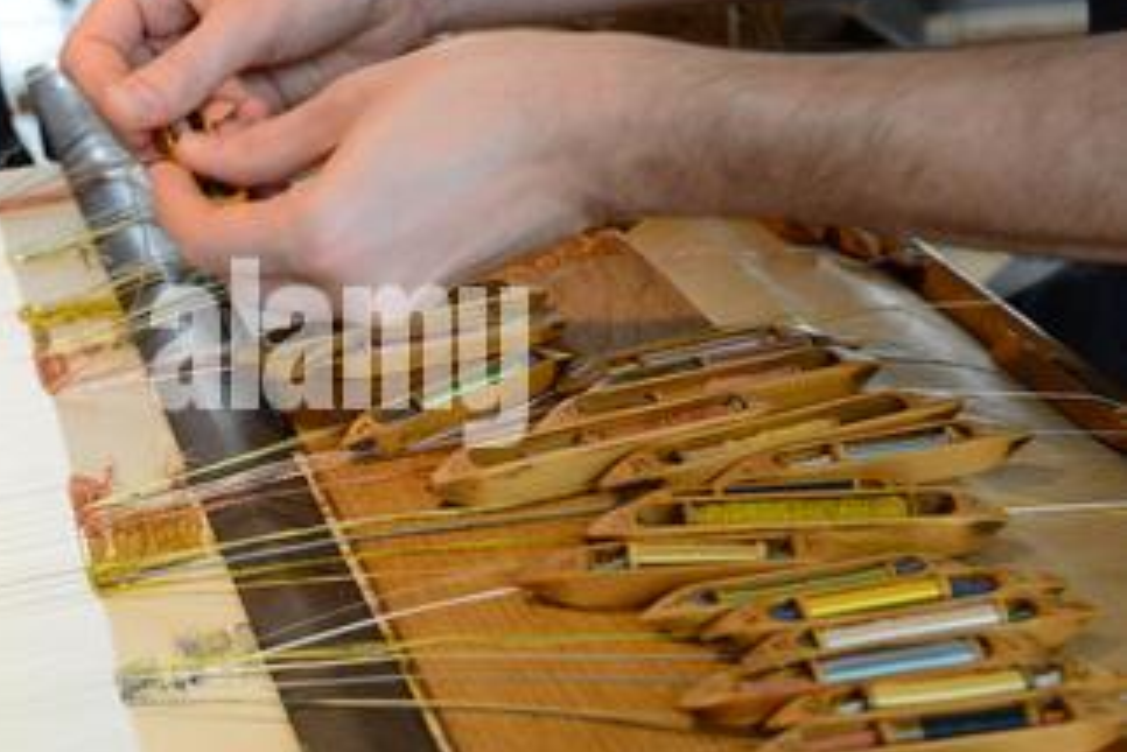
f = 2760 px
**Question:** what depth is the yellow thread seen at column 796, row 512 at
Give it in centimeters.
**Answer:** 81.2

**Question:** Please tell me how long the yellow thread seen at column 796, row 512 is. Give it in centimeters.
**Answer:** 6.6

